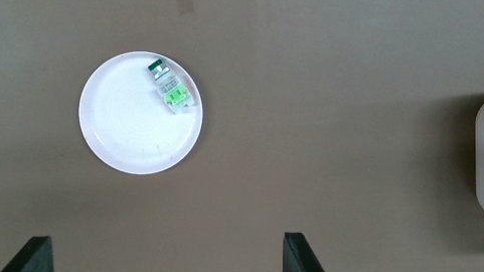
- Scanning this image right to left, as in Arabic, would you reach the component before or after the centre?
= after
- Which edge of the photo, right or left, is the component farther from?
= right
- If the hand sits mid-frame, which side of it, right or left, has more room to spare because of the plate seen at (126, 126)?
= right
